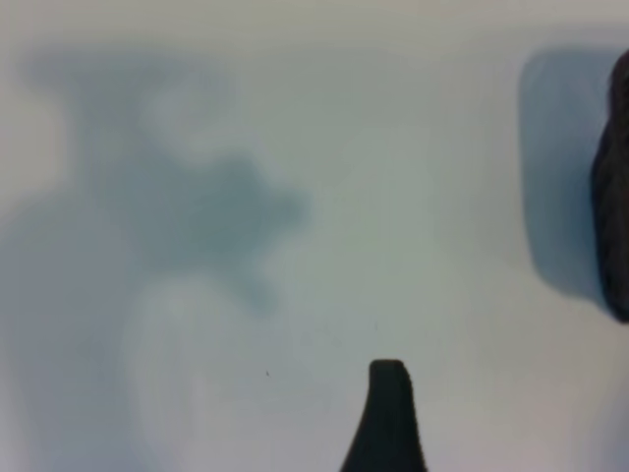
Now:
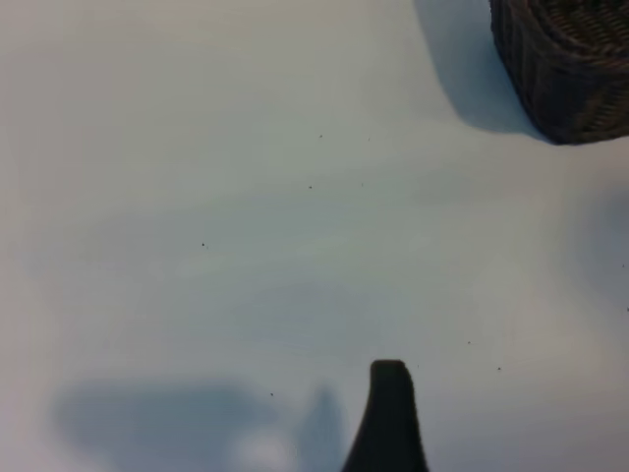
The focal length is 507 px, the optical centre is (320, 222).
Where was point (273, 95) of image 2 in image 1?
[342, 195]
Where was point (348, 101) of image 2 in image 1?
[421, 220]
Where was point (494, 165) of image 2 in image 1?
[554, 342]
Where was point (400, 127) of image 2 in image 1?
[469, 269]
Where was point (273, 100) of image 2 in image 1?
[341, 202]
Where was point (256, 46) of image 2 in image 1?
[332, 114]
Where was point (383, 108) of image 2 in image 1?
[457, 238]
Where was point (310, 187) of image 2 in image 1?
[363, 333]
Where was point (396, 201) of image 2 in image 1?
[447, 369]
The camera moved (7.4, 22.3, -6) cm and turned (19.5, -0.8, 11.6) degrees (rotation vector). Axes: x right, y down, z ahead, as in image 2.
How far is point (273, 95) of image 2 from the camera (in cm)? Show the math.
Match in image 1: (342, 195)
Lens distortion: small
With the camera's turn undone = (342, 195) rotated by (-19.5, 0.8, -11.6) degrees = (362, 366)
Shift in y = 366 − 95 = 271 px
Pixels from centre = 366 − 222 = 144 px
Depth = (focal length × move down − pixels from centre × move ahead) / shift = (507 × 22.3 − 144 × (-6)) / 271 = (11306.1 − (-864)) / 271 = 12170.1 / 271 = 44.9 cm
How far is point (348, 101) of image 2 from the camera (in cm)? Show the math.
Match in image 1: (421, 220)
Lens distortion: small
With the camera's turn undone = (421, 220) rotated by (-19.5, 0.8, -11.6) degrees = (449, 375)
Shift in y = 375 − 101 = 274 px
Pixels from centre = 375 − 222 = 153 px
Depth = (focal length × move down − pixels from centre × move ahead) / shift = (507 × 22.3 − 153 × (-6)) / 274 = (11306.1 − (-918)) / 274 = 12224.1 / 274 = 44.6 cm
